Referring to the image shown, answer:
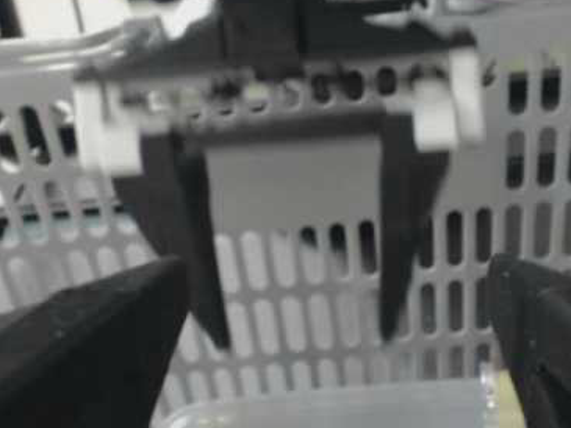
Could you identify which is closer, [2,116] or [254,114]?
[254,114]

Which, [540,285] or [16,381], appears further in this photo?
[540,285]

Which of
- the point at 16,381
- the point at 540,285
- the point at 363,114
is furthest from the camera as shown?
the point at 363,114

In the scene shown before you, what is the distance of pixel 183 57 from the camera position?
295 mm

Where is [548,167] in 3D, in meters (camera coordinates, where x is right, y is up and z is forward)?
(0.109, 0.019, 0.418)

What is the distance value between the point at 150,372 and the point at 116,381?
14 millimetres

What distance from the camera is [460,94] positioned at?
0.285m

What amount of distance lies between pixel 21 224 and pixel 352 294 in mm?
146

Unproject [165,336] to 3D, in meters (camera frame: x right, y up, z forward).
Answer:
(-0.017, -0.017, 0.144)

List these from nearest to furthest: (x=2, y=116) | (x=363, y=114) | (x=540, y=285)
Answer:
(x=540, y=285)
(x=363, y=114)
(x=2, y=116)

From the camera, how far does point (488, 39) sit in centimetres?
39.8

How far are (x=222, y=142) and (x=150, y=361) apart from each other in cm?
16.2

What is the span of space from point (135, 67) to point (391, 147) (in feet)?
0.254

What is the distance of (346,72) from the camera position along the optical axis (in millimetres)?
290

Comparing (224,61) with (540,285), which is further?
(224,61)

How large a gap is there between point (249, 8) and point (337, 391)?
234 mm

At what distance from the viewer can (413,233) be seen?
298 mm

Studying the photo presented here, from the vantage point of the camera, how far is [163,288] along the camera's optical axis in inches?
5.56

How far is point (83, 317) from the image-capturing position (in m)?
0.117

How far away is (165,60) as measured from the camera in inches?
11.65

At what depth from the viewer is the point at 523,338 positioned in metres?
0.135

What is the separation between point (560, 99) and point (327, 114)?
0.161m

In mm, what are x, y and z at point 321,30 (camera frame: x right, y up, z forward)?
(10, 53, 296)
